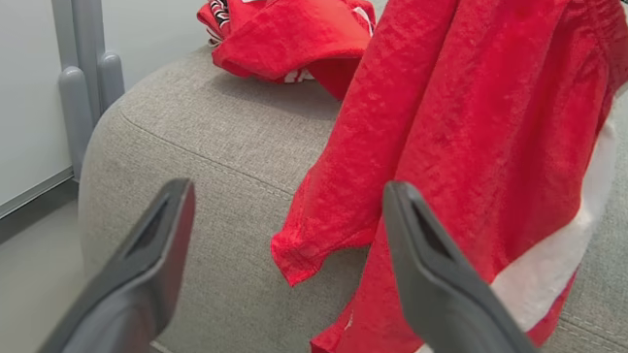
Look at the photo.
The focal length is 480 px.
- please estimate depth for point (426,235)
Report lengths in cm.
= 9.3
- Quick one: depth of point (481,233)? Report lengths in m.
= 0.247
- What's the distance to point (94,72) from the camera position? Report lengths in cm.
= 67.4
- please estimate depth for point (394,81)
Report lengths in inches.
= 9.6
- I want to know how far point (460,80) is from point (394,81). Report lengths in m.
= 0.033
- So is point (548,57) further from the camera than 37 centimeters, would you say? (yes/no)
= No.
